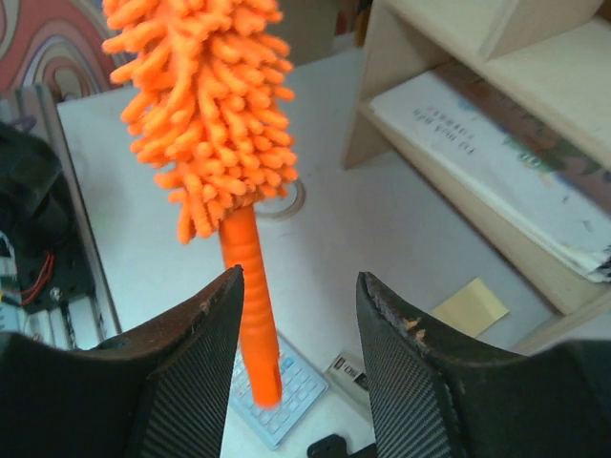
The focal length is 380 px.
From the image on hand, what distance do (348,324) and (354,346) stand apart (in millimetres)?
25

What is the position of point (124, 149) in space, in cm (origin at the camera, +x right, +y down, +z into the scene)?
(-26.4, -12.3, 55.2)

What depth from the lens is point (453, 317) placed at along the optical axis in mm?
436

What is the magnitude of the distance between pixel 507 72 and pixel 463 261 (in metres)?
0.257

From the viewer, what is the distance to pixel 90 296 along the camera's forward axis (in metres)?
0.425

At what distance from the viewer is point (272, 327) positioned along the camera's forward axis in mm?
244

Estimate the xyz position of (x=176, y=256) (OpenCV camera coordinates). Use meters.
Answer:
(-0.157, 0.028, 0.461)

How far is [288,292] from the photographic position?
1.458 ft

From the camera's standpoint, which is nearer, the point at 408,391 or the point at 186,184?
the point at 408,391

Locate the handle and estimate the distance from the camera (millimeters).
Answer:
[250,315], 230 millimeters

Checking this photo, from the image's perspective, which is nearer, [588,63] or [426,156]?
[588,63]

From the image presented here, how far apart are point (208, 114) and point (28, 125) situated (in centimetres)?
53.4

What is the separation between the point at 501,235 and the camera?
0.358m

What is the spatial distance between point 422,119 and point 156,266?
353mm

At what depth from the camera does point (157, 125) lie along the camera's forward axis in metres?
0.184

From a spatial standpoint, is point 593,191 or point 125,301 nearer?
point 593,191

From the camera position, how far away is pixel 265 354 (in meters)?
0.240

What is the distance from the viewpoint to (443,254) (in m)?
0.487
